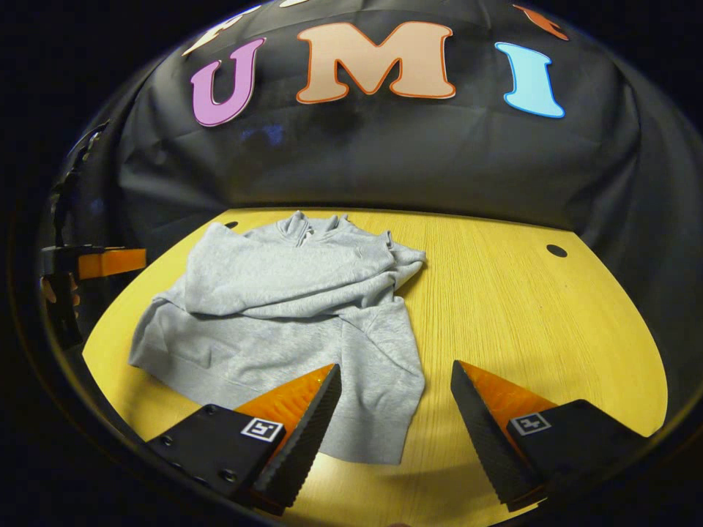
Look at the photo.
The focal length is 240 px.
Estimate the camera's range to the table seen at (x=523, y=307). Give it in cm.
Roughly 27.7 cm
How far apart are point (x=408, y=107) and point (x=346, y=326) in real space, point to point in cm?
Roughly 51.7 cm
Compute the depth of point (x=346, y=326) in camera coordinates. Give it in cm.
Roughly 28.2 cm
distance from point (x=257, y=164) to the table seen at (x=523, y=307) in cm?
Roughly 71.9 cm
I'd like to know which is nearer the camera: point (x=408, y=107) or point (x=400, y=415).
Point (x=400, y=415)
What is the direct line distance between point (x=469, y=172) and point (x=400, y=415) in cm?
Roughly 55.7 cm
